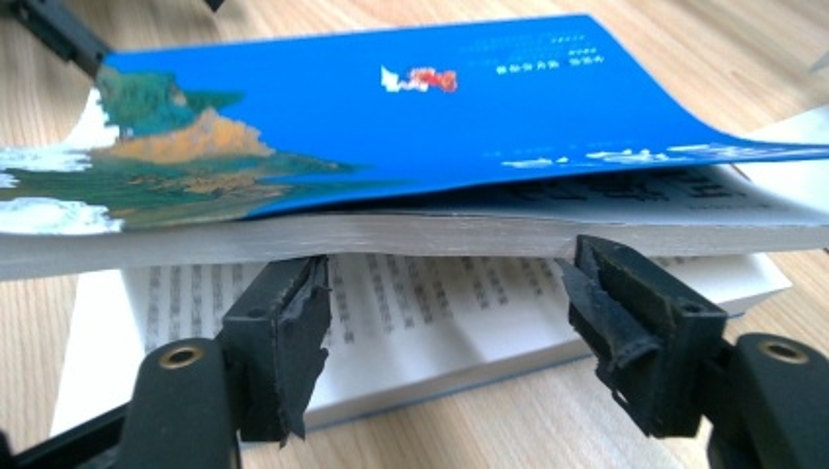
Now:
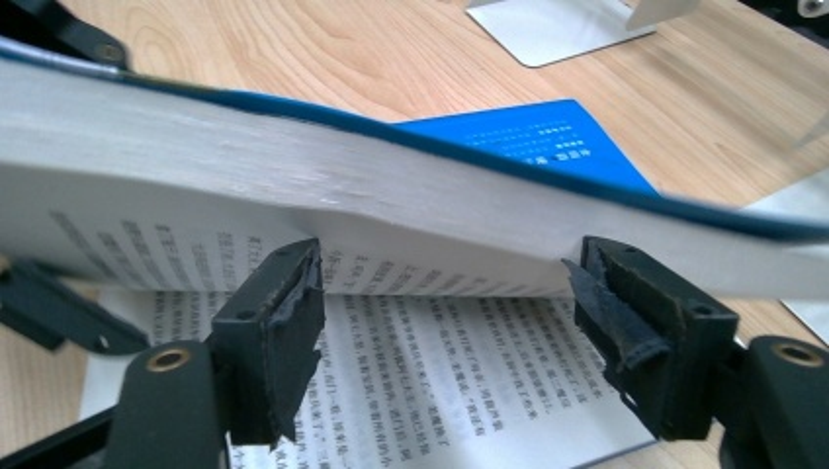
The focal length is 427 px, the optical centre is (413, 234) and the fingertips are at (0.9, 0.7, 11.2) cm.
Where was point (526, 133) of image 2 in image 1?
[538, 41]
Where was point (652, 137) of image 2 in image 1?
[665, 64]
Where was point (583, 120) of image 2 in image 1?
[598, 34]
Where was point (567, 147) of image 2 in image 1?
[580, 54]
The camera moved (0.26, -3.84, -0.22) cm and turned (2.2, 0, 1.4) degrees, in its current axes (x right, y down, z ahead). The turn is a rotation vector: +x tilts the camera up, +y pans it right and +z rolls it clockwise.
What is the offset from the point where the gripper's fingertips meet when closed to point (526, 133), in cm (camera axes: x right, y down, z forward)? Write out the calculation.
Same point in image 1: (538, 41)
Lens distortion: small
Without the rotation = (538, 41) rotated by (-2.2, 0, -1.4) degrees = (531, 57)
Parallax in y = 57 − 133 = -76 px
Pixels from centre = 57 − 234 = -177 px
Depth = (focal length × move down − pixels from centre × move ahead) / parallax = (427 × (-3.84) − (-177) × (-0.22)) / (-76) = (-1639.68 − 38.94) / (-76) = -1678.62 / (-76) = 22.1 cm
Right of the camera = (x − centre x) × depth / focal length = (526 − 413) × 22.1 / 427 = 5.8 cm
Down from the camera = (y − centre y) × depth / focal length = (133 − 234) × 22.1 / 427 = -5.2 cm
Offset = (right, down, depth) − fingertips = (5.8, -5.2, 22.1) − (0.9, 0.7, 11.2) = (4.9, -5.9, 10.9) cm
Is that point where the fingertips would close? no
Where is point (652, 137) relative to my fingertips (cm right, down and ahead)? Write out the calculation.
Same point in image 1: (665, 64)
Lens distortion: small
Without the rotation = (665, 64) rotated by (-2.2, 0, -1.4) degrees = (657, 77)
Parallax in y = 77 − 137 = -60 px
Pixels from centre = 77 − 234 = -157 px
Depth = (focal length × move down − pixels from centre × move ahead) / parallax = (427 × (-3.84) − (-157) × (-0.22)) / (-60) = (-1639.68 − 34.54) / (-60) = -1674.22 / (-60) = 27.9 cm
Right of the camera ≈ 15.8 cm
Down from the camera ≈ -6.4 cm
Offset = (right, down, depth) − fingertips = (15.8, -6.4, 27.9) − (0.9, 0.7, 11.2) = (14.9, -7.1, 16.7) cm
Is that point where the fingertips would close? no
